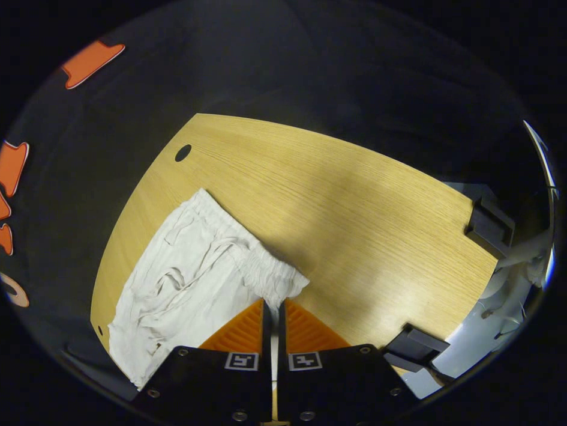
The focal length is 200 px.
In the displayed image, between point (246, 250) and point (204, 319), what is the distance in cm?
13.3

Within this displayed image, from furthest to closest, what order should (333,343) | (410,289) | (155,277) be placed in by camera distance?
(155,277) > (410,289) > (333,343)

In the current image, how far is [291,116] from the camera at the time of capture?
628 mm

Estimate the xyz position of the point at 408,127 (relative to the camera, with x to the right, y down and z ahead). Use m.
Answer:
(0.525, -0.402, 0.594)

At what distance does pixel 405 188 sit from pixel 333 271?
0.485 feet

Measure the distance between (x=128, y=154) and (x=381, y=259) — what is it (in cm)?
60.8

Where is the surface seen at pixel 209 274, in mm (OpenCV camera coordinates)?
(-105, 100, 245)

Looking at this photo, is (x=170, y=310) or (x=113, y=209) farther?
(x=113, y=209)

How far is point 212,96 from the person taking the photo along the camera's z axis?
0.452 m

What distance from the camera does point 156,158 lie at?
18.99 inches

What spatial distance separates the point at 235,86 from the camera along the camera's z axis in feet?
1.434

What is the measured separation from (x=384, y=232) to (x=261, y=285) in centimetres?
15.0

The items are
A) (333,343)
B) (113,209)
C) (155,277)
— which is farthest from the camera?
(113,209)

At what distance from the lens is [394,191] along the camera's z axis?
0.213 m

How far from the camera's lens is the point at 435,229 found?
17.4 centimetres

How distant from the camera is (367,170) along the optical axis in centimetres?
23.8

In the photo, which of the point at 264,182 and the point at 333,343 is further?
the point at 264,182

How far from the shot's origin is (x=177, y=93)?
0.384 meters

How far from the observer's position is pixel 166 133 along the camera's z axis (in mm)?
455

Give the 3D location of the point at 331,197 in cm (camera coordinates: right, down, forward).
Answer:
(6.2, -2.2, 24.2)

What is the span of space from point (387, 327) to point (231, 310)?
0.192m

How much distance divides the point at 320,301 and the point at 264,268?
0.274ft

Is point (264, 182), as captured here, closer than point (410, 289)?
No
